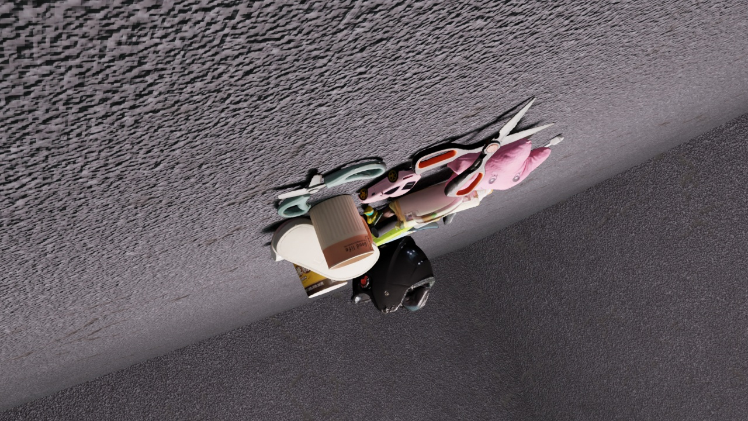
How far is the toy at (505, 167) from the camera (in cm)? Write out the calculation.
Edges: (451, 176), (551, 149)
Actual size parallel to the image plane ≈ 17.9 cm
Size in pixels = sqrt((551 - 451)^2 + (176 - 149)^2) = 104 px
Focal length ≈ 540 px
Distance = focal length * actual size / size in pixels = 540 * 17.9 / 104 = 92.9 cm
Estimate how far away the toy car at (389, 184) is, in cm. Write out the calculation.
Edges: (362, 203), (413, 170)
Actual size parallel to the image plane ≈ 10.0 cm
Size in pixels = sqrt((413 - 362)^2 + (203 - 170)^2) = 61 px
Distance = focal length * actual size / size in pixels = 540 * 10.0 / 61 = 88.5 cm
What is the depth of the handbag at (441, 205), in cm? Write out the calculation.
Edges: (398, 220), (477, 193)
Actual size parallel to the image plane ≈ 16.1 cm
Size in pixels = sqrt((477 - 398)^2 + (220 - 193)^2) = 83 px
Distance = focal length * actual size / size in pixels = 540 * 16.1 / 83 = 104.7 cm
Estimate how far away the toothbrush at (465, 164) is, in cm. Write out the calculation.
Edges: (447, 166), (531, 145)
Actual size parallel to the image plane ≈ 16.1 cm
Size in pixels = sqrt((531 - 447)^2 + (166 - 145)^2) = 87 px
Distance = focal length * actual size / size in pixels = 540 * 16.1 / 87 = 99.9 cm
